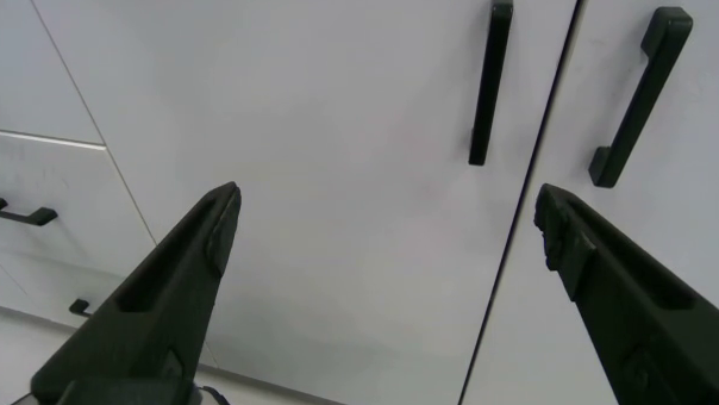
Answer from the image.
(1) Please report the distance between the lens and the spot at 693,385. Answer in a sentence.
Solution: Along the camera's viewing axis, the spot at 693,385 is 6.4 cm out.
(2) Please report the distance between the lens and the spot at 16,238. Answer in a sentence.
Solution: Along the camera's viewing axis, the spot at 16,238 is 59.5 cm out.
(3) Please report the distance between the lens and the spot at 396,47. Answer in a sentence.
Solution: Along the camera's viewing axis, the spot at 396,47 is 25.0 cm out.
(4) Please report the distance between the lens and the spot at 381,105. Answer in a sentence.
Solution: Along the camera's viewing axis, the spot at 381,105 is 27.8 cm out.
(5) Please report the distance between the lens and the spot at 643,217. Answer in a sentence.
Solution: Along the camera's viewing axis, the spot at 643,217 is 26.8 cm out.
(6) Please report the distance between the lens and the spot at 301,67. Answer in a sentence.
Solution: Along the camera's viewing axis, the spot at 301,67 is 27.7 cm out.
